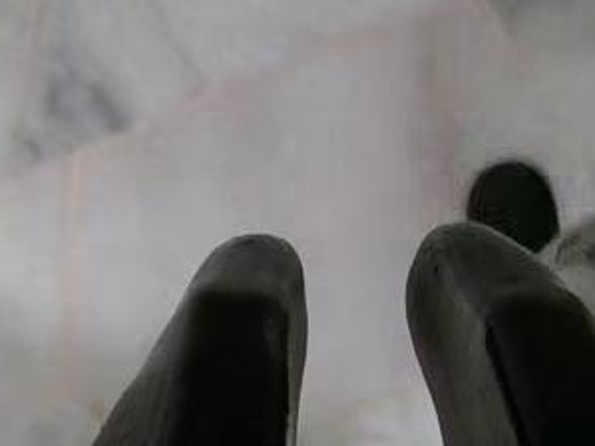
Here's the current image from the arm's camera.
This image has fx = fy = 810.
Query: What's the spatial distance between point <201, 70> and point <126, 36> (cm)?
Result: 7.2 centimeters
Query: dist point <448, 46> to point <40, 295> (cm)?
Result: 40.9 centimeters
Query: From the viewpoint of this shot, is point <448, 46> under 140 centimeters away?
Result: yes
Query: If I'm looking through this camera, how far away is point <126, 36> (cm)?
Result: 68.5 centimeters
